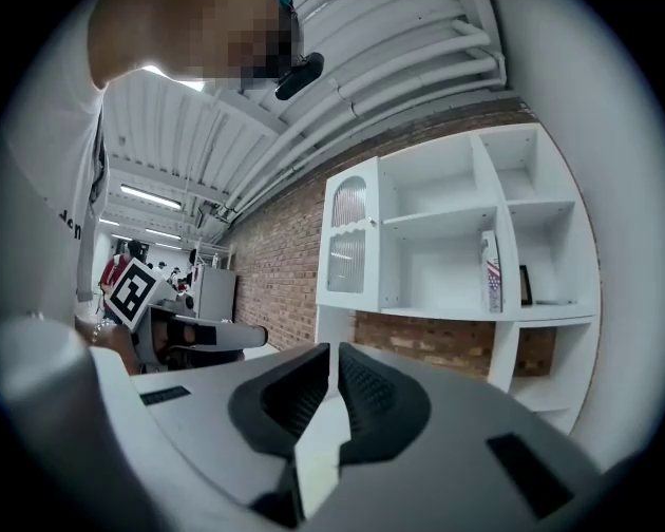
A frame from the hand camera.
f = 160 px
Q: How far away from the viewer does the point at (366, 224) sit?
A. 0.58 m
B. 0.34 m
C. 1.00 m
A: A.
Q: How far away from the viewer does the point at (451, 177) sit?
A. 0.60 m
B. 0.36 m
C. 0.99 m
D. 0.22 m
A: A.
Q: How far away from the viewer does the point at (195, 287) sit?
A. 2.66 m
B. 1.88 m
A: B.
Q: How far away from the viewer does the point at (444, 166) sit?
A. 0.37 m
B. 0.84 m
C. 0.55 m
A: C.
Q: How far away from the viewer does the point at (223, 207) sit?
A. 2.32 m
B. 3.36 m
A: A.
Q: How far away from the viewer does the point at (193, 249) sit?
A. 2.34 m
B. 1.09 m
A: A.
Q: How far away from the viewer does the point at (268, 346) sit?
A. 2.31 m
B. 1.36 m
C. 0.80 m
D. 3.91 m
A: B.
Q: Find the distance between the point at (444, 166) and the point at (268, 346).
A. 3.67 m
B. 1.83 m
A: B.
